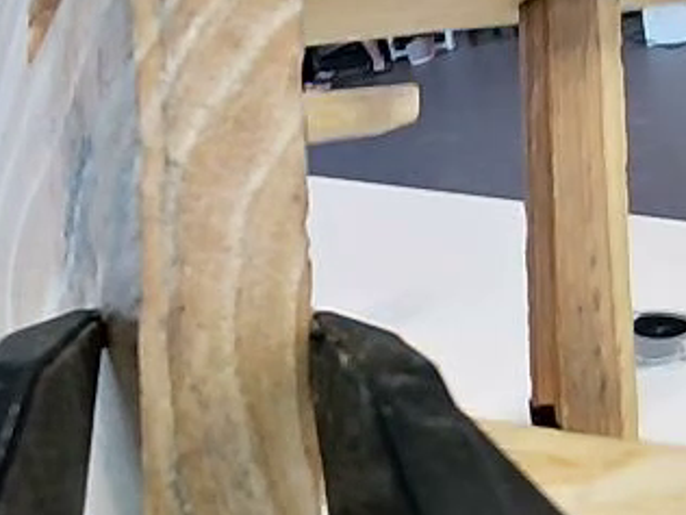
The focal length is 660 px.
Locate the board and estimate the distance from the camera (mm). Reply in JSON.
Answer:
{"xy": [205, 224], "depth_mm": 84}

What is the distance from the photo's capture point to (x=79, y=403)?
8.0cm

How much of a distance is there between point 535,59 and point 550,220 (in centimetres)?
3.4

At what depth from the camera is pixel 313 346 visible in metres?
0.089

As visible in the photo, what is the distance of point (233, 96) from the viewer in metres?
0.086

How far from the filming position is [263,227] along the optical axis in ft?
0.286

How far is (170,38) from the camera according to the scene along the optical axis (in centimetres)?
8.2

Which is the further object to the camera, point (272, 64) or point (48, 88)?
point (48, 88)

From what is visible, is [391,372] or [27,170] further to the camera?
[27,170]

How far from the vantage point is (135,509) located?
0.279 feet

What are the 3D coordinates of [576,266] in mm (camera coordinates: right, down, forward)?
(47, 2, 148)

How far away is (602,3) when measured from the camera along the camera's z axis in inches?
5.64

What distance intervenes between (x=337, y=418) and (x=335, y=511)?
12 mm

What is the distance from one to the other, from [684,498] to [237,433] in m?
0.091

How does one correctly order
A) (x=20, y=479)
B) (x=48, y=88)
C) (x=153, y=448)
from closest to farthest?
(x=20, y=479) < (x=153, y=448) < (x=48, y=88)

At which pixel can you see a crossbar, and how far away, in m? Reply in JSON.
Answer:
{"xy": [578, 203], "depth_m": 0.147}

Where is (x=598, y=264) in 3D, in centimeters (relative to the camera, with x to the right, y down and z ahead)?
(5.1, 0.1, 14.7)

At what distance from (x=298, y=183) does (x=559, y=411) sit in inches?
3.62

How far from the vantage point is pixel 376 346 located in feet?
0.269
